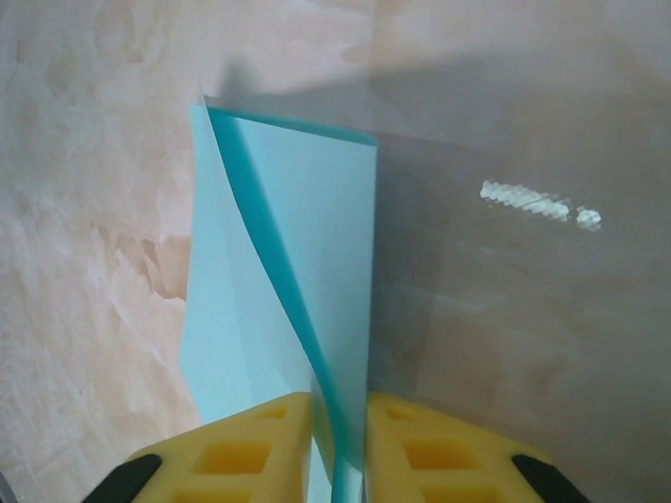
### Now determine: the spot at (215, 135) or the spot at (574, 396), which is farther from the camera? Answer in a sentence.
Between the spot at (574, 396) and the spot at (215, 135), the one that lies farther from the camera is the spot at (215, 135).

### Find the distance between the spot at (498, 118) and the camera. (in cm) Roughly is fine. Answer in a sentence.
The distance between the lens and the spot at (498, 118) is 8 centimetres.

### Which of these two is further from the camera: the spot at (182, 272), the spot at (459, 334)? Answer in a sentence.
Between the spot at (182, 272) and the spot at (459, 334), the more distant from the lens is the spot at (182, 272).

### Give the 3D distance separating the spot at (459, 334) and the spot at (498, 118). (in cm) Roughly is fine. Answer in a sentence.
The spot at (459, 334) and the spot at (498, 118) sit about 4 centimetres from each other.

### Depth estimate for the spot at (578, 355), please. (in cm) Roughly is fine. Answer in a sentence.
The distance from the camera to the spot at (578, 355) is 8 centimetres.

